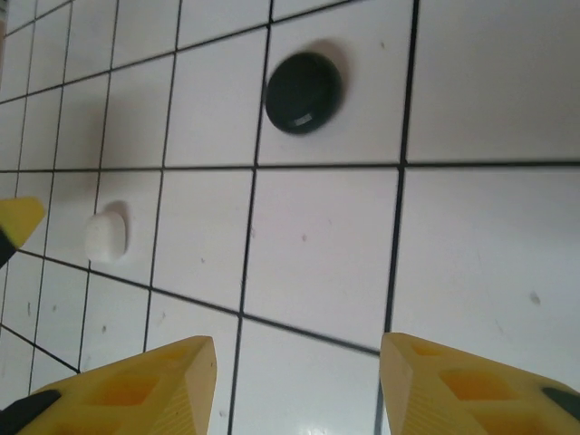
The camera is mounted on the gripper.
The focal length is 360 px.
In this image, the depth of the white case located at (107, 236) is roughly 31.7 centimetres.
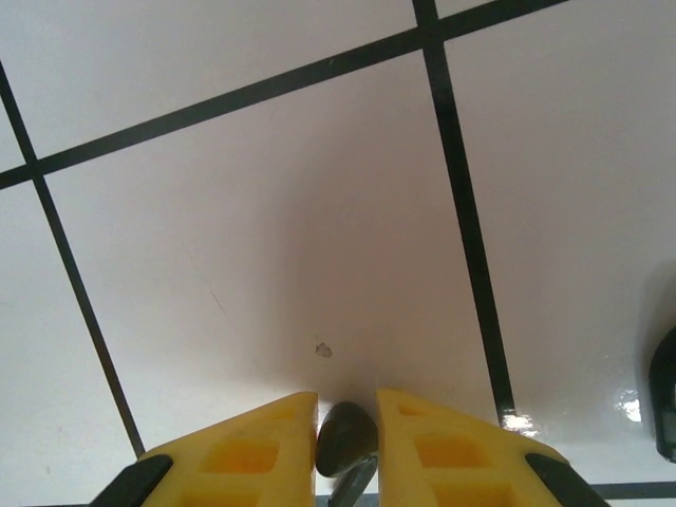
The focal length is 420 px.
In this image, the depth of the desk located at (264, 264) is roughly 9.6 centimetres.
